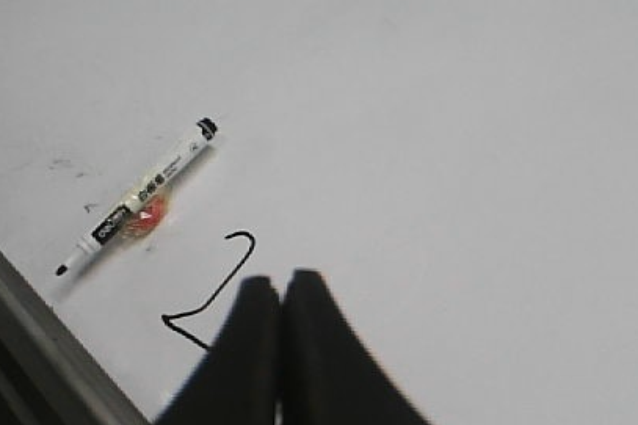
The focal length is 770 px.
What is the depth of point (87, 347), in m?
0.461
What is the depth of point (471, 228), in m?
0.418
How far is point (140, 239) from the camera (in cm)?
49.9
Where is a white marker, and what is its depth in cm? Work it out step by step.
Location: (90, 243)
Edge pixels: (57, 275), (213, 123)
Size in the image = √((213 - 57)² + (275 - 123)²) = 218 px
Actual size ≈ 13.7 cm
Distance = focal length × actual size / size in the image = 770 × 13.7 / 218 = 48.4 cm
